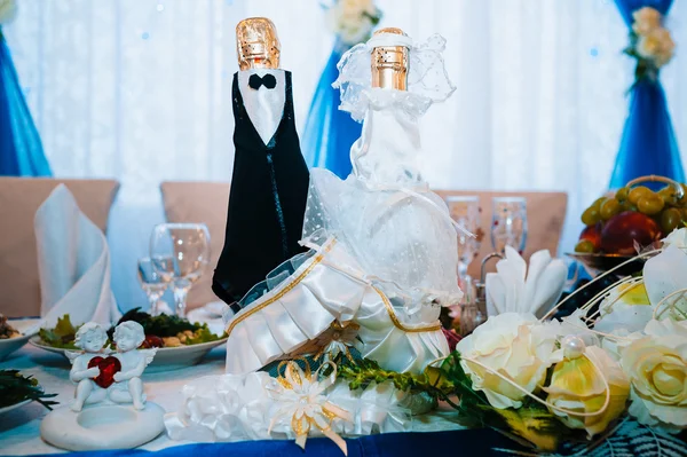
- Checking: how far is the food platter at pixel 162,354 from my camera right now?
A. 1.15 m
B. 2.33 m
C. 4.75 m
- A
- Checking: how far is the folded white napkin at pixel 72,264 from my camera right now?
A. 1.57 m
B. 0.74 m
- A
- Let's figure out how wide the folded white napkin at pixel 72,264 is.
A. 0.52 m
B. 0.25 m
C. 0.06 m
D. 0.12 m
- D
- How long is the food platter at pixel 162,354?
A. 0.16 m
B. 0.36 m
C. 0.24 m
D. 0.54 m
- C
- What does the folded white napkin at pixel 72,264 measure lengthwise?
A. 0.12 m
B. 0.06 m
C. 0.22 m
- C
